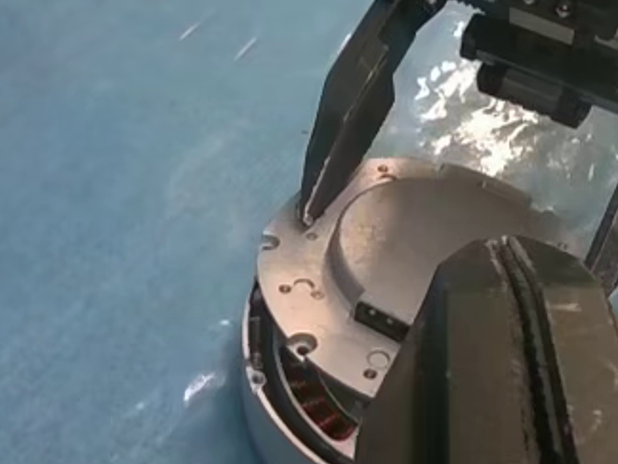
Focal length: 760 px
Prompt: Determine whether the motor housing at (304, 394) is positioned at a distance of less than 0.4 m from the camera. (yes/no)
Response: Yes.

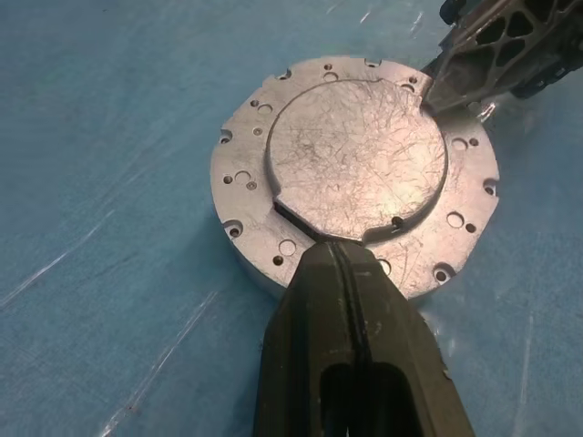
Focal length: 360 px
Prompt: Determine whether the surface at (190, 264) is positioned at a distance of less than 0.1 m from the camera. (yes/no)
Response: No.

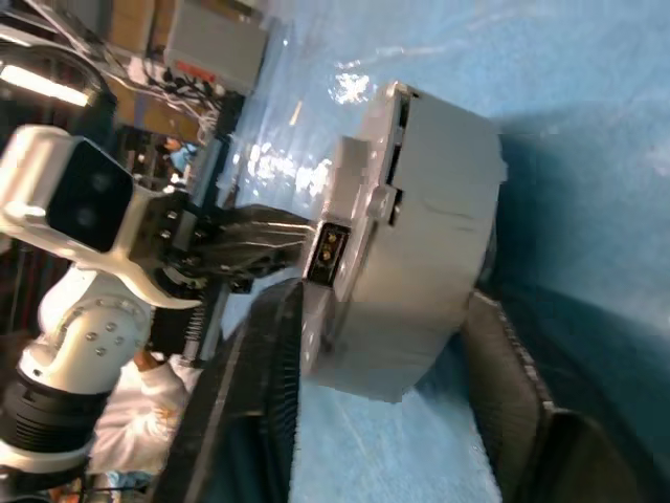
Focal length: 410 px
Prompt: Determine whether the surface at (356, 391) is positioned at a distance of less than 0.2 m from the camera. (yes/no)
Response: Yes.

